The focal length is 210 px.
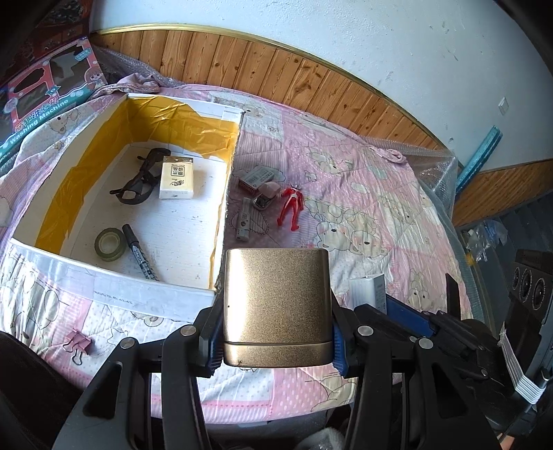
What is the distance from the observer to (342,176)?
0.53 metres

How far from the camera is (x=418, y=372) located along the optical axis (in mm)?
50

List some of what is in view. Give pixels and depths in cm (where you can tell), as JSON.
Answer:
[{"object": "pink binder clip", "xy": [80, 344]}, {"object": "small carton", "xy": [261, 177], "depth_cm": 39.2}, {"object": "tape roll", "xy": [110, 243], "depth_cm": 22.5}, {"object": "white packet", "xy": [176, 177], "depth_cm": 30.2}, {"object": "white cardboard box", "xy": [145, 298], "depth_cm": 16.0}, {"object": "stapler", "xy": [266, 196], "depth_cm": 36.8}]

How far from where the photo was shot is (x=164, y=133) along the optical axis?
1.072ft

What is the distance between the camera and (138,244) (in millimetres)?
238

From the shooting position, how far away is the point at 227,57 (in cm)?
49.1

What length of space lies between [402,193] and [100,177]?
85.0 centimetres

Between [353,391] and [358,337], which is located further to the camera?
[353,391]

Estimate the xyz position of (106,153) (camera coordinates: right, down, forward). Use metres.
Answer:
(-0.287, -0.138, 0.254)

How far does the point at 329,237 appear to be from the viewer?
1.284 feet

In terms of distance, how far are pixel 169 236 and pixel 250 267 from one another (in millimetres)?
234

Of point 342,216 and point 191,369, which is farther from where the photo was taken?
point 342,216

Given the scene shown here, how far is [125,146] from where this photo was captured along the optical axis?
1.026ft

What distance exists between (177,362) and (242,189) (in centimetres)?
34.6

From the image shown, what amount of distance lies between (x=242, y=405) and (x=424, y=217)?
2.568 feet

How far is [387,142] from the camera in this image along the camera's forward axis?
766 millimetres

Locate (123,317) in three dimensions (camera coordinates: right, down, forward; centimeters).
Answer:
(-18.5, 10.1, 19.4)

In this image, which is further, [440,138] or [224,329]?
[440,138]
